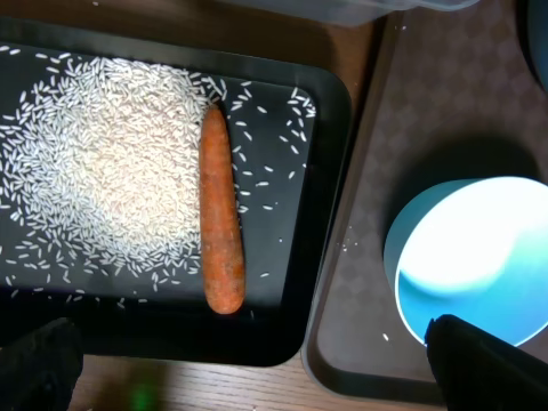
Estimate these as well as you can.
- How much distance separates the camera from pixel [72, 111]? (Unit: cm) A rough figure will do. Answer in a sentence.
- That's 22 centimeters.
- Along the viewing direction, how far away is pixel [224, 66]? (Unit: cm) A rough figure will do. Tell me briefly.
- Close to 22 centimeters.
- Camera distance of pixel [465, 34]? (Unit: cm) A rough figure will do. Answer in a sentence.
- The depth is 24 centimeters.
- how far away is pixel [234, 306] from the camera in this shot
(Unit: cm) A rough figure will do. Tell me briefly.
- Depth: 24 centimeters.
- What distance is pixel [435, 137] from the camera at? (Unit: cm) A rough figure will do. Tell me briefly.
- 25 centimeters.
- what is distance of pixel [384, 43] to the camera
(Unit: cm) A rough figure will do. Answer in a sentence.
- It's roughly 23 centimeters from the lens.
